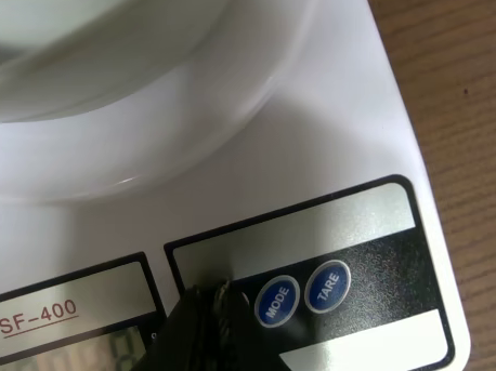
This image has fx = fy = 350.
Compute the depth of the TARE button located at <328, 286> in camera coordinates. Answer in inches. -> 3.7 inches
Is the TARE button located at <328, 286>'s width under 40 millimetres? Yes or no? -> Yes
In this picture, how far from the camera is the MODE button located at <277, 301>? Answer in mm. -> 96 millimetres
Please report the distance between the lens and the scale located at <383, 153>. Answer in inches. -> 3.7 inches
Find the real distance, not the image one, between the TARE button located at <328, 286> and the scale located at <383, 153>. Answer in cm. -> 3.9 centimetres
